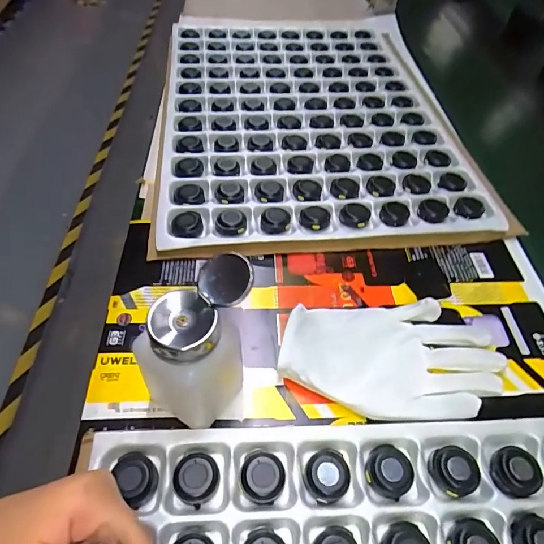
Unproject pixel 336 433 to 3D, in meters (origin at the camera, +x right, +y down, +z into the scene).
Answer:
(0.043, 0.109, 0.273)

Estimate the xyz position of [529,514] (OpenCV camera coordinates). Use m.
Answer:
(0.160, 0.151, 0.251)

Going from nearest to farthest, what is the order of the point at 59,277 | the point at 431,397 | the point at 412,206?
the point at 431,397, the point at 412,206, the point at 59,277

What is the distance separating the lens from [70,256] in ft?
4.504

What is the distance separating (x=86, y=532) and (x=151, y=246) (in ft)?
0.812

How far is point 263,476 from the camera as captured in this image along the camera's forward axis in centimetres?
25.3

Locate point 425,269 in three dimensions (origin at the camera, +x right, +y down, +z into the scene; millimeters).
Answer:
(147, -2, 387)

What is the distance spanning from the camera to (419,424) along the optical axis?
28.1 centimetres

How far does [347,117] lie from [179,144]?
0.725 feet

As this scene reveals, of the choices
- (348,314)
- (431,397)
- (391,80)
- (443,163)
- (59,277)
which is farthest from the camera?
(59,277)

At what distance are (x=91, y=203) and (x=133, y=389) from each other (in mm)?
1349

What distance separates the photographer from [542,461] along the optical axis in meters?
0.273

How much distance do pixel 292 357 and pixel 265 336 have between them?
1.61 inches

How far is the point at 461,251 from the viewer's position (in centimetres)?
40.4

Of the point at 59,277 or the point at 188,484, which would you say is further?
the point at 59,277

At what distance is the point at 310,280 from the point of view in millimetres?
374

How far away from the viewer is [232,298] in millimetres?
229

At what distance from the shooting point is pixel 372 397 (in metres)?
0.303

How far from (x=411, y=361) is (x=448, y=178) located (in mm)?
240

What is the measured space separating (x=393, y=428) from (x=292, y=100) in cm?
44.1

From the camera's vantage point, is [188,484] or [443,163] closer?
[188,484]

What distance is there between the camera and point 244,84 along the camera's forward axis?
22.56 inches

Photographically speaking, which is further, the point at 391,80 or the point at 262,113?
the point at 391,80
